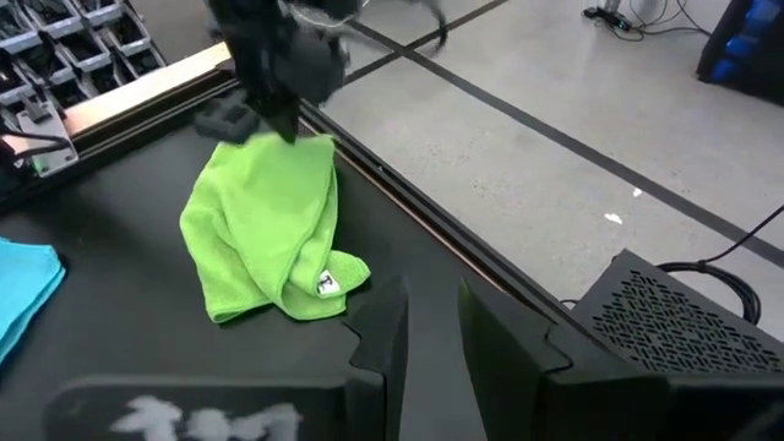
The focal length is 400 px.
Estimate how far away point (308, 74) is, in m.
0.360
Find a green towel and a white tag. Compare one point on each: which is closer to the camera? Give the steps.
Green towel: pixel (260, 213), depth ≈ 44.4 cm
White tag: pixel (327, 283), depth ≈ 39.8 cm
Comparison: 39.8 < 44.4
Answer: white tag
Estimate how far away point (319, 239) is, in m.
0.428
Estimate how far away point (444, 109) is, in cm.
190.9
